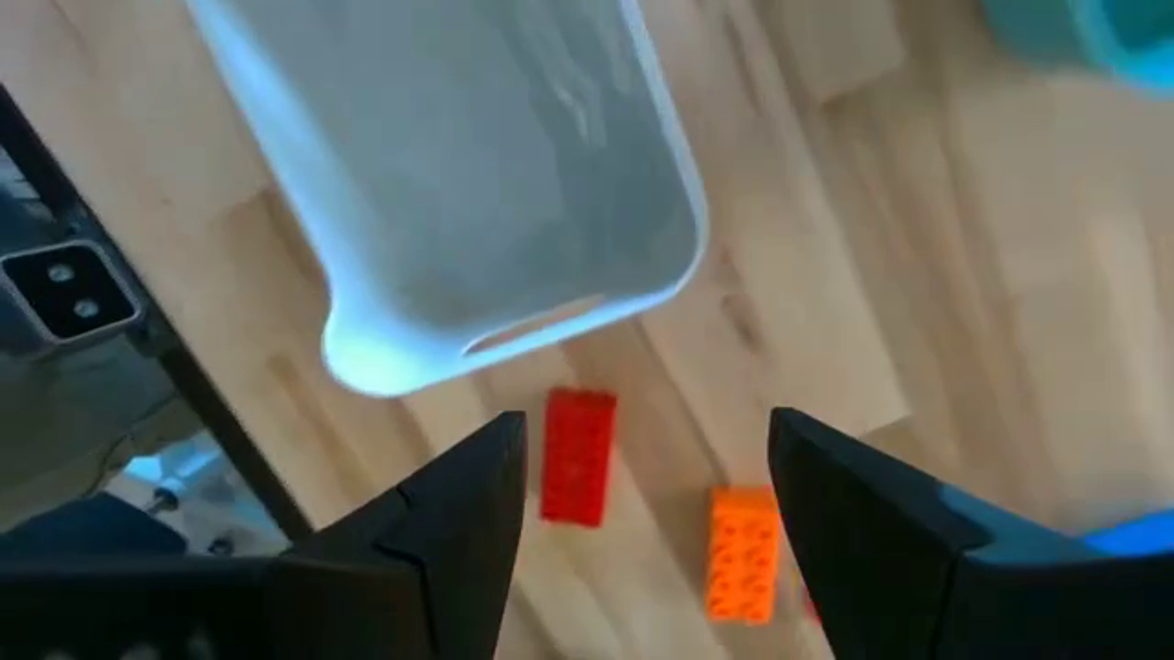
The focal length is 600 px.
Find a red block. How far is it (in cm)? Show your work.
Pixel: (578, 455)
Edges: (574, 524), (581, 389)
Size in the image = √((581 − 574)² + (524 − 389)²) = 135 px
Actual size ≈ 6.8 cm
Depth = focal length × actual size / size in the image = 600 × 6.8 / 135 = 30.2 cm
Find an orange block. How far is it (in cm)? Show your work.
Pixel: (745, 547)
Edges: (739, 621), (746, 486)
Size in the image = √((746 − 739)² + (621 − 486)²) = 135 px
Actual size ≈ 6.8 cm
Depth = focal length × actual size / size in the image = 600 × 6.8 / 135 = 30.2 cm
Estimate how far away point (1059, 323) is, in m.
0.248
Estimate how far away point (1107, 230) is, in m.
0.234
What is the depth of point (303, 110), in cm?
24.1
